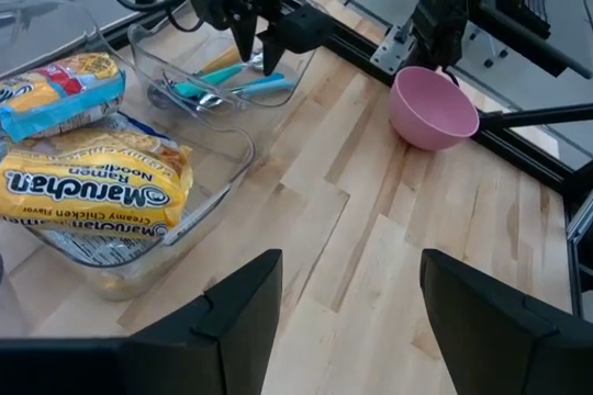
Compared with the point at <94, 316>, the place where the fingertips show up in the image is higher.
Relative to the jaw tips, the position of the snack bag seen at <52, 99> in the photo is higher.
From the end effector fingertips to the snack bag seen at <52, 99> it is 28.8 centimetres.
